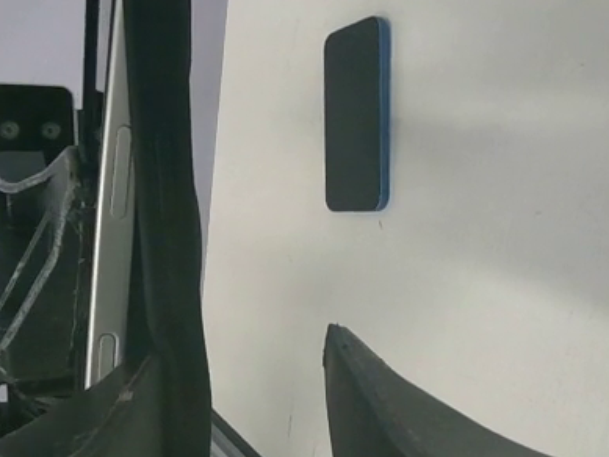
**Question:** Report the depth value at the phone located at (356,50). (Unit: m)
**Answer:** 0.469 m

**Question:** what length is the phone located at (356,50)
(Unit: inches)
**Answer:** 5.7 in

